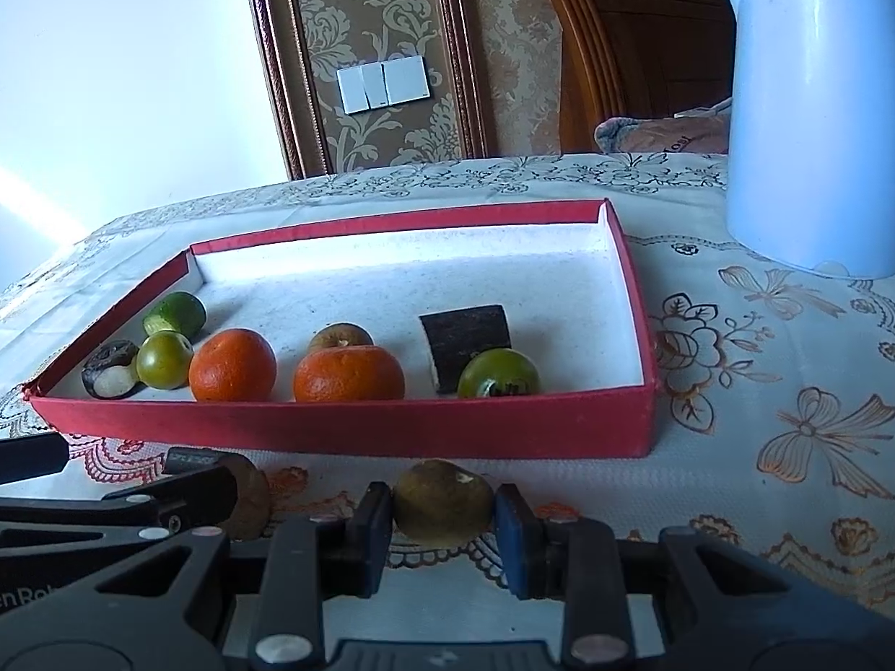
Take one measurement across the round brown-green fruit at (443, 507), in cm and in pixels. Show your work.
Actual size ≈ 2.4 cm
Endpoints: (443, 460), (443, 547)
Size in pixels = 547 - 460 = 87 px
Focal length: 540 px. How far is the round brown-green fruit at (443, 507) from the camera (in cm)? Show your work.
Distance = focal length · actual size / size in pixels = 540 · 2.4 / 87 = 14.9 cm
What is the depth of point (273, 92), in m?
0.843
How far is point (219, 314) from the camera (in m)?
0.350
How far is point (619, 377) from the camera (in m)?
0.225
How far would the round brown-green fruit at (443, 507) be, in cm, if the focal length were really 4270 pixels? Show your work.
Distance = focal length · actual size / size in pixels = 4270 · 2.4 / 87 = 117.8 cm
